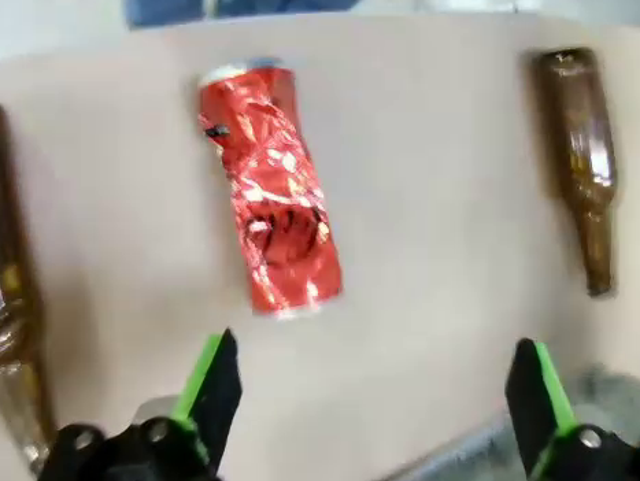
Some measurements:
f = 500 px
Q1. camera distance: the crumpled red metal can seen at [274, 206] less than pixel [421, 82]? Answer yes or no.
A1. yes

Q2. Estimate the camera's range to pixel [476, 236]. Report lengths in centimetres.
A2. 33.5 cm

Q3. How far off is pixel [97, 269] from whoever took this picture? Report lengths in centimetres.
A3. 24.9 cm

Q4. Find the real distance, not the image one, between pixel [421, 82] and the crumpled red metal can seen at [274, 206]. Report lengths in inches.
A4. 5.7 in

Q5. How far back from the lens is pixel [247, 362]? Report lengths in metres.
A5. 0.282 m

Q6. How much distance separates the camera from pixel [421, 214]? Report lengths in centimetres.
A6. 31.7 cm

